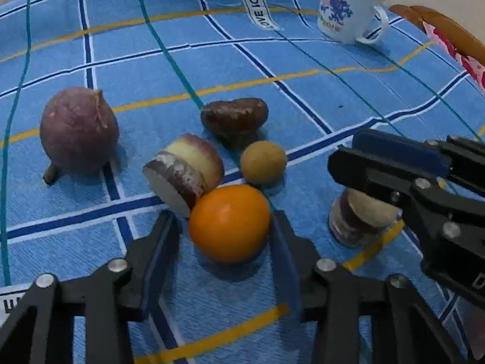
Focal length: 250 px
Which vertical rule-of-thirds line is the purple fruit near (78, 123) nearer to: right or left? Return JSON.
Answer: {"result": "left"}
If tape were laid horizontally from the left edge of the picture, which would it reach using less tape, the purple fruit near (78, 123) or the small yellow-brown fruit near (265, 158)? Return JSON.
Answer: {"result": "the purple fruit"}
